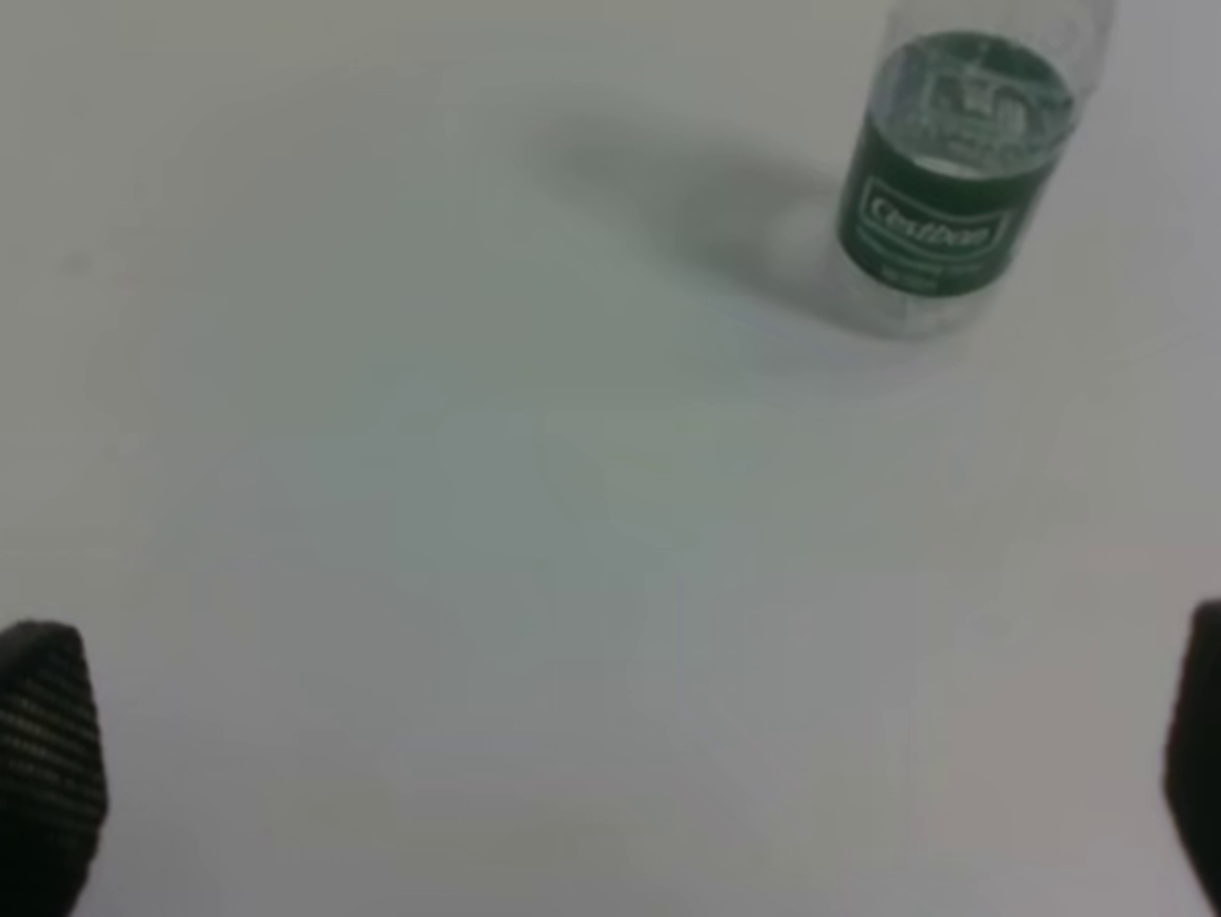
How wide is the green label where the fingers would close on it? About 5.3 cm.
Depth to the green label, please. Depth: 37.0 cm.
